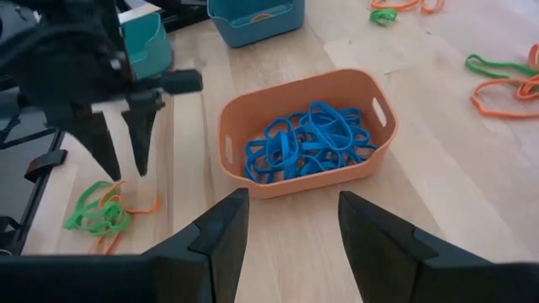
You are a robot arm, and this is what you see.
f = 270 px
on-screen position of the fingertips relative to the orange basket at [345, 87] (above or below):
below
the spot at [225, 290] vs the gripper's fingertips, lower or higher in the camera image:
lower
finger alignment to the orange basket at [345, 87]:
right: 6.7 centimetres; up: 2.0 centimetres
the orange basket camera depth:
28.2 centimetres
